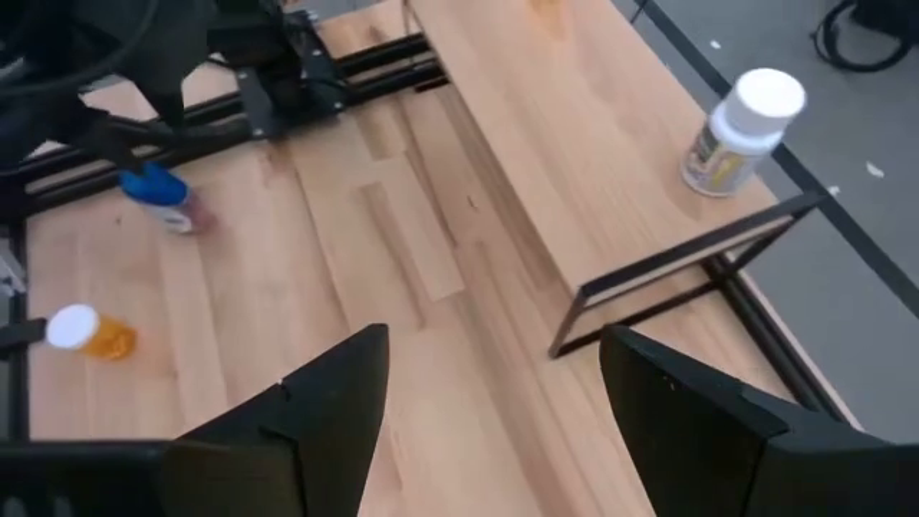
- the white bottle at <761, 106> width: 5.0cm.
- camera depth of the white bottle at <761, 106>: 30.9cm.
